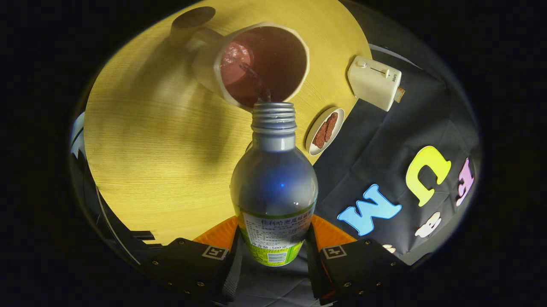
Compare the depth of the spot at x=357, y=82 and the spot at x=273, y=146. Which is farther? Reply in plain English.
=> the spot at x=357, y=82
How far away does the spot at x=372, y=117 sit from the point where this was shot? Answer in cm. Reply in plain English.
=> 55.6 centimetres or so.
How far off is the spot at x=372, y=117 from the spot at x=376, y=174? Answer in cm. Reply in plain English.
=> Around 32.5 centimetres, point to point.
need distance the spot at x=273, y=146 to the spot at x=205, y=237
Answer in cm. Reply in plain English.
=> About 9.8 centimetres, straight-line.
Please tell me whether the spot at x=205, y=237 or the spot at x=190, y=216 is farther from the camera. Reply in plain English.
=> The spot at x=190, y=216, by depth.
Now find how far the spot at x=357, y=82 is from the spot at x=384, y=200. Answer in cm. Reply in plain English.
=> I get 63.8 centimetres.
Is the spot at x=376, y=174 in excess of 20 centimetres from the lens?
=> yes
